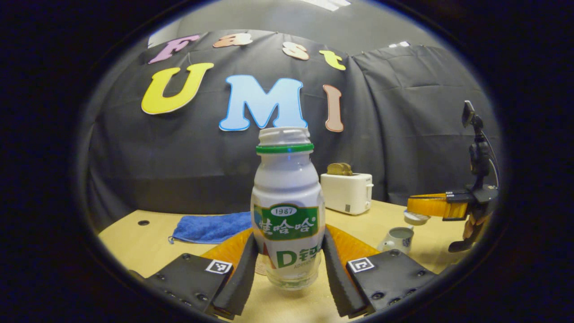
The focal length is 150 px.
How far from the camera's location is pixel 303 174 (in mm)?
89

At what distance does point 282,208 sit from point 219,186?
418 mm

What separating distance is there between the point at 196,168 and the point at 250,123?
25.2 cm

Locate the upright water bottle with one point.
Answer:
(287, 211)

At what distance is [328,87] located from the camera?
2.043 ft

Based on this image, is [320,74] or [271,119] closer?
[271,119]

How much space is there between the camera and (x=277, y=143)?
8.7cm

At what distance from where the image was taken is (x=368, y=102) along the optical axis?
0.693 meters

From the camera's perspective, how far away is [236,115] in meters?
0.441

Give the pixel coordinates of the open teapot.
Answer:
(397, 237)

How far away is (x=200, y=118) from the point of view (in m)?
0.395

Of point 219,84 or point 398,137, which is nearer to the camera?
point 219,84

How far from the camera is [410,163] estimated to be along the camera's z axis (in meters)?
0.545

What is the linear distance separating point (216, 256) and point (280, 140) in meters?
0.101

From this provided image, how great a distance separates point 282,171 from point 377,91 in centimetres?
95.4

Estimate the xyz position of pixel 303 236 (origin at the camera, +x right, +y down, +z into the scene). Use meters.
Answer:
(0.009, 0.055, 0.087)

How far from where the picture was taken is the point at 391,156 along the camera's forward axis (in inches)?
25.28

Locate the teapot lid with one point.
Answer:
(415, 219)

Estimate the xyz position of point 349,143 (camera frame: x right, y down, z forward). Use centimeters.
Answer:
(29.2, -11.6, 67.3)

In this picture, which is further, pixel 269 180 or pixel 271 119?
pixel 271 119
